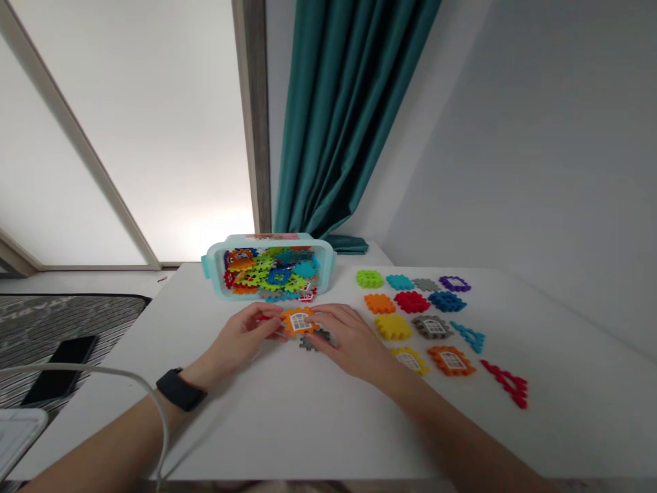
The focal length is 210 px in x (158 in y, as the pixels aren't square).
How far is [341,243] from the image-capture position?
1167 mm

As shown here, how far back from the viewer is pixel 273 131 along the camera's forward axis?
0.833 m

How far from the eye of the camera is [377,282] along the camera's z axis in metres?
0.524

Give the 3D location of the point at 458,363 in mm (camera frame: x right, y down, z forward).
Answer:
(203, 250, 388)

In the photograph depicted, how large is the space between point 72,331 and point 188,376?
57.7 centimetres

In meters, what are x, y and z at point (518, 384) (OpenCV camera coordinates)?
(0.281, 0.279, 0.384)

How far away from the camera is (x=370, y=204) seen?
1189 mm

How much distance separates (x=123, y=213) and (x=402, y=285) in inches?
55.85

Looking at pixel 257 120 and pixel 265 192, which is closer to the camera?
pixel 257 120

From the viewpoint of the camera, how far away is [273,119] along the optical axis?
2.638 ft

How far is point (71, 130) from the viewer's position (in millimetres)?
672

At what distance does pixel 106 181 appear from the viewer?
0.843 meters

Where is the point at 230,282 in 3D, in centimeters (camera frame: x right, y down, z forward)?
(-21.9, 10.7, 44.4)

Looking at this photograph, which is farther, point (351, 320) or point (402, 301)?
point (402, 301)

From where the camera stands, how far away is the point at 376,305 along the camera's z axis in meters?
0.466

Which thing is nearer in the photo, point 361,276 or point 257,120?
point 361,276

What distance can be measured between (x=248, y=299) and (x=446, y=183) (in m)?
1.113

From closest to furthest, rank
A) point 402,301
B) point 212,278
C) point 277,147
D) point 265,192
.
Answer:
point 212,278 < point 402,301 < point 277,147 < point 265,192

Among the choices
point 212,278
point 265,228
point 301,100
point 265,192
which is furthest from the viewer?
point 265,228

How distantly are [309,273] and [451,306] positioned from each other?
1.003 feet

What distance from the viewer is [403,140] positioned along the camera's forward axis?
100.1 cm

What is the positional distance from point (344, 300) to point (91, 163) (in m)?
1.288

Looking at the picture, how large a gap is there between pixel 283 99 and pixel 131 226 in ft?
3.887
